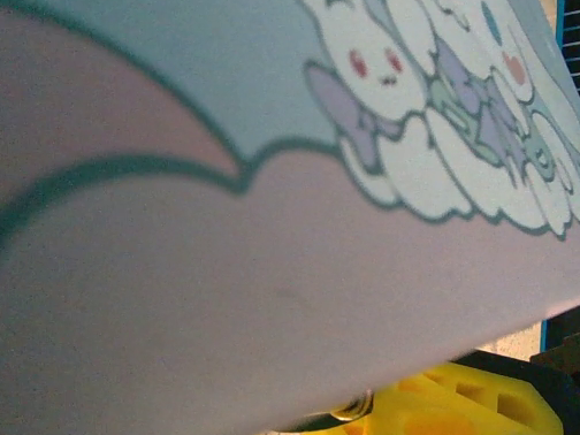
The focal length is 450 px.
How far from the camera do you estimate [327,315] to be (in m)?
0.049

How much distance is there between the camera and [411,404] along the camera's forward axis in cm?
7.2

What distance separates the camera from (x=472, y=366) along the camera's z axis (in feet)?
0.397

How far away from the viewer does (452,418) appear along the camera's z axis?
67 mm

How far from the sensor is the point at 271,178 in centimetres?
5.0

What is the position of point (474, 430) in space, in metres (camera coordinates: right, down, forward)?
(0.027, 0.031, 0.063)

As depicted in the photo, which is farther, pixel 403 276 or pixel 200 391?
pixel 403 276

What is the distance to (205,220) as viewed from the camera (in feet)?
0.144

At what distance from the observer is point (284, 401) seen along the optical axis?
43 millimetres

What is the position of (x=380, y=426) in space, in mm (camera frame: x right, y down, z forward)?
(14, 32, 67)

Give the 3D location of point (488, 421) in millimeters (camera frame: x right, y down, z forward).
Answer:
(30, 31, 66)

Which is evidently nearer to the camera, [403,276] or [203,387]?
[203,387]

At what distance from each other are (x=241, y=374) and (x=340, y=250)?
0.063 feet

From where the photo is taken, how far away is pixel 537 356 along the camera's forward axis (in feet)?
0.520

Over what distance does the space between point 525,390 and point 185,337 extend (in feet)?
0.365

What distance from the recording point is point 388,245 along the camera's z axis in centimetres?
5.9
